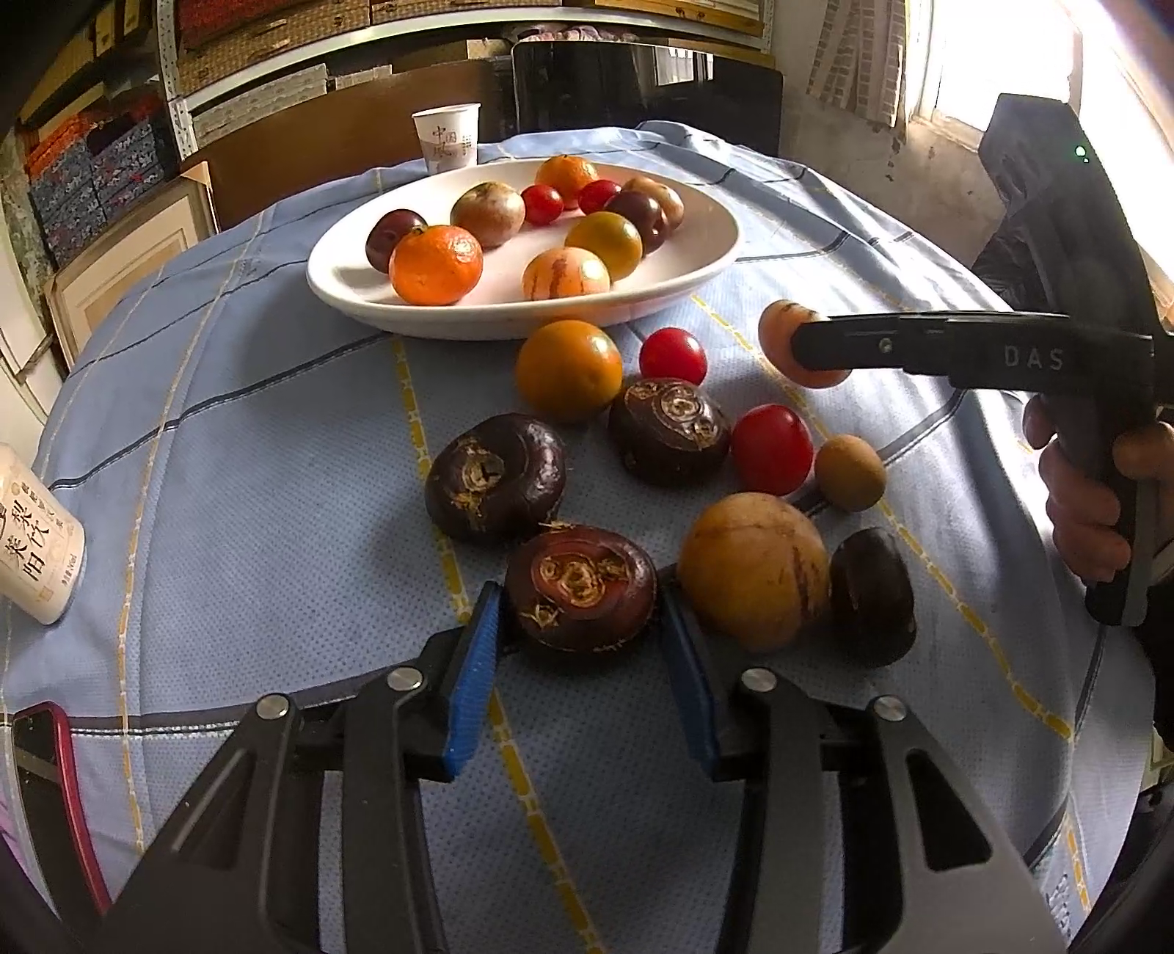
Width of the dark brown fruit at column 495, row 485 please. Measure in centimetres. Somewhere near 4.3cm.
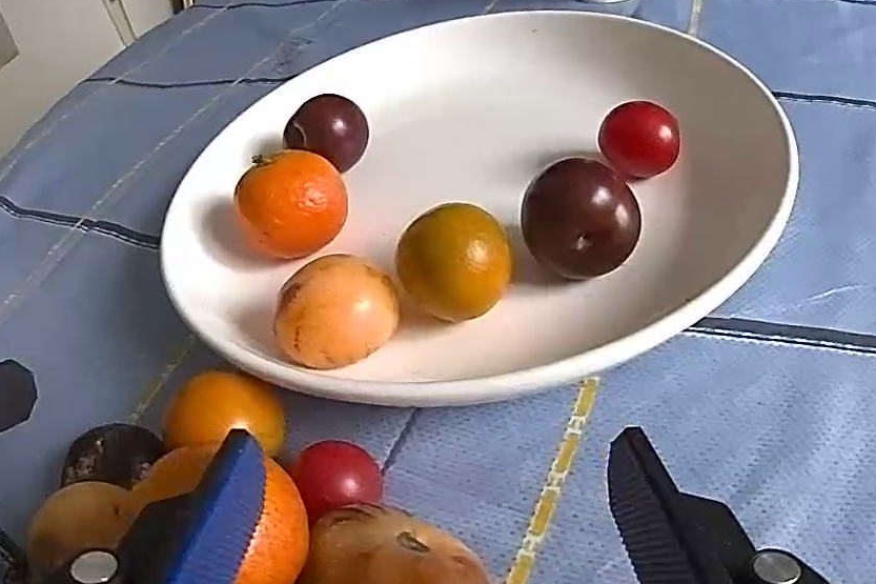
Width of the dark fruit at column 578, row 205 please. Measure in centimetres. Somewhere near 3.9cm.
